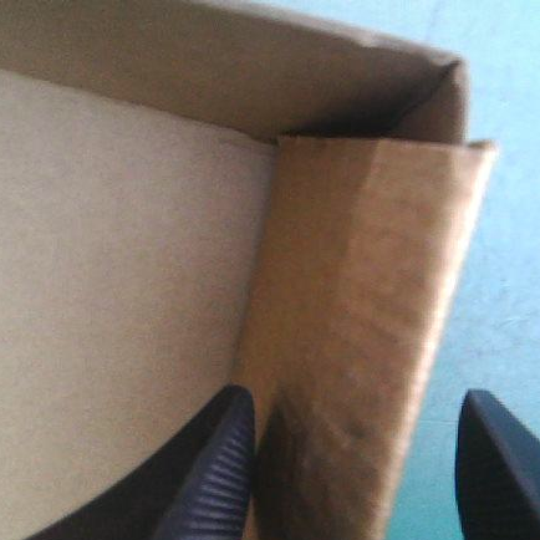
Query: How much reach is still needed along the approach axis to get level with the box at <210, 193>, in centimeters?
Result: 6.8 cm
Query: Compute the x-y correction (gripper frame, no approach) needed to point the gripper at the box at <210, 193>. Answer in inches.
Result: left: 1.6 in, up: 1.3 in
